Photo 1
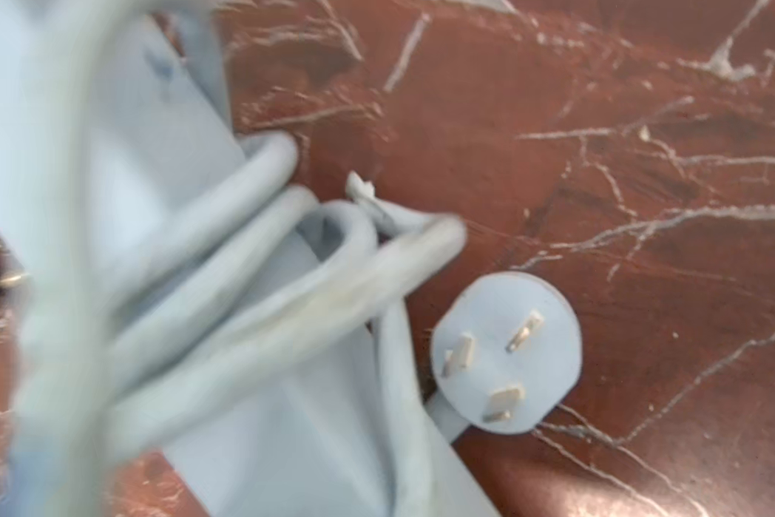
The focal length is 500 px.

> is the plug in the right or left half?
right
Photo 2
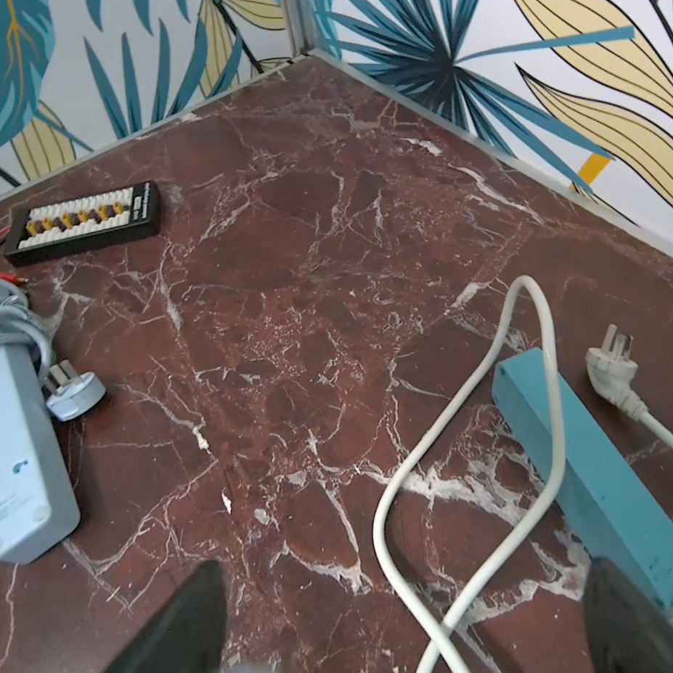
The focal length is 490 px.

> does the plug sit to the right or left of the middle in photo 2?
left
